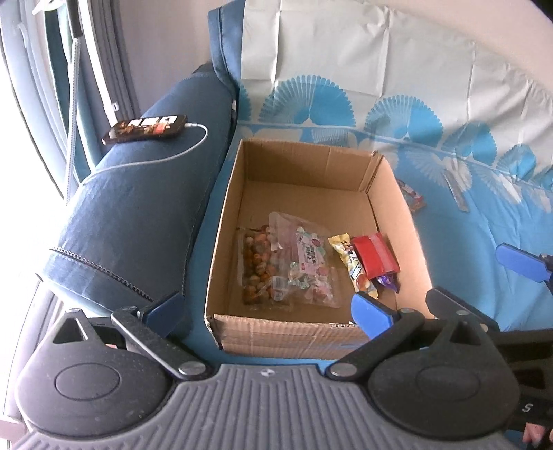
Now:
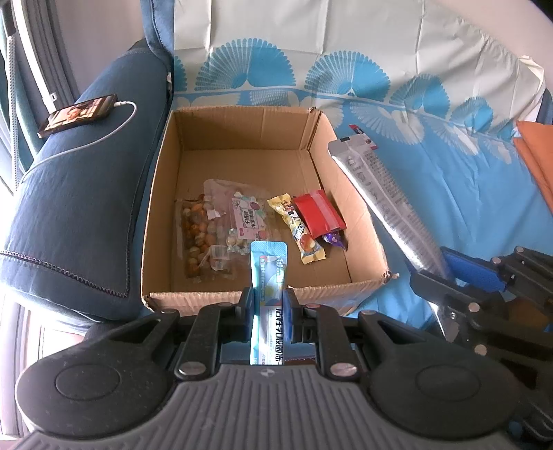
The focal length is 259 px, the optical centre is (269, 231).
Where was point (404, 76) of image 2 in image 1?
[456, 122]
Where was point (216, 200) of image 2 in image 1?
[280, 232]
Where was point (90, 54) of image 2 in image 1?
[153, 71]
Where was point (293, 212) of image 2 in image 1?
[352, 252]
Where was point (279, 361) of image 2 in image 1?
hidden
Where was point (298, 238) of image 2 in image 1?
[354, 277]
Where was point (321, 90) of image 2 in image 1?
[379, 133]
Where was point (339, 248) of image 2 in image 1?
[391, 290]
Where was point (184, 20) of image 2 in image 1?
[251, 50]
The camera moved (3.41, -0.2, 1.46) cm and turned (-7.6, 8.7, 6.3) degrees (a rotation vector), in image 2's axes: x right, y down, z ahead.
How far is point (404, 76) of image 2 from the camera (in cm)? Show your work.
Same point in image 1: (456, 122)
Lens distortion: too large to triangulate
Estimated depth ≈ 61.4 cm
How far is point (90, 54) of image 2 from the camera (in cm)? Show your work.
Same point in image 1: (153, 71)
Lens distortion: too large to triangulate
Estimated depth ≈ 60.8 cm
